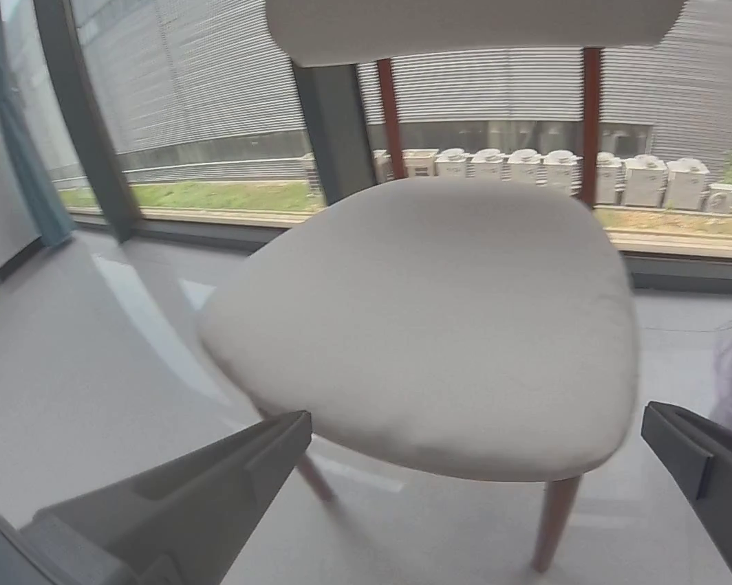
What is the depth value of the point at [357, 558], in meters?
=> ~0.521 meters.
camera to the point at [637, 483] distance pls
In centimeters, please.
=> ~45.1 centimeters.
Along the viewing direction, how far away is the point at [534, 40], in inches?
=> ~11.2 inches.
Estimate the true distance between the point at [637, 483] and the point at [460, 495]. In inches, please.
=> ~11.6 inches.
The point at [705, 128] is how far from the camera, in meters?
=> ~0.478 meters.
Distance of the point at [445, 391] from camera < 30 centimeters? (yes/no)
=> Yes.
